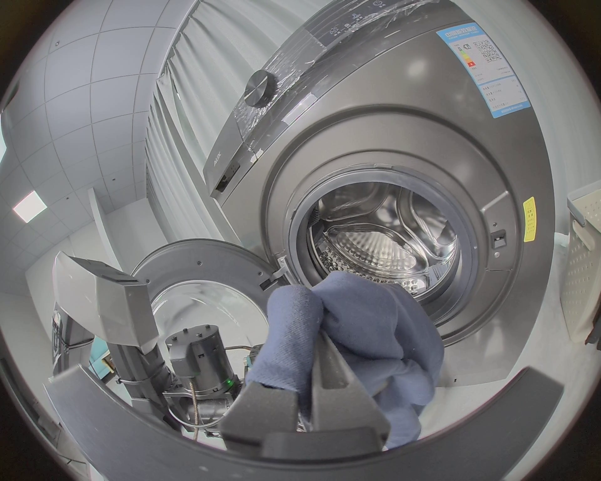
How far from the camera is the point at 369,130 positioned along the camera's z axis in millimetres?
162

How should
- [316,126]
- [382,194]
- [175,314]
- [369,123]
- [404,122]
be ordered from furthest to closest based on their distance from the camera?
[382,194] > [175,314] > [316,126] > [369,123] > [404,122]

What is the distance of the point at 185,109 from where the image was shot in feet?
3.233

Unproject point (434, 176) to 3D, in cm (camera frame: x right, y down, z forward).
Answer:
(15.3, -7.3, 14.7)

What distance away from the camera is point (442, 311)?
0.200 m

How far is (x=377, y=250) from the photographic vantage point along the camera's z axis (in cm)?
54.2

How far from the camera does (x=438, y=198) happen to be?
0.151 metres

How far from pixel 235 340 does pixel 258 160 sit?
37.9 cm

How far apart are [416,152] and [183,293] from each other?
456mm

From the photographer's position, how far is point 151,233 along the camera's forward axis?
2784 millimetres

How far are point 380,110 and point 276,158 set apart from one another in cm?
16.3

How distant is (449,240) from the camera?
381 mm

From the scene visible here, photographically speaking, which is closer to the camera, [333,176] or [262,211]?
[333,176]

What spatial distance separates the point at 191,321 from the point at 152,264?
147 mm

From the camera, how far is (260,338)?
0.336m

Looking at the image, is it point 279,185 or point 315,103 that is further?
point 279,185

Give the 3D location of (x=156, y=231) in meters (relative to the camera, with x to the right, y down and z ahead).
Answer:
(-3.176, -0.186, 2.834)
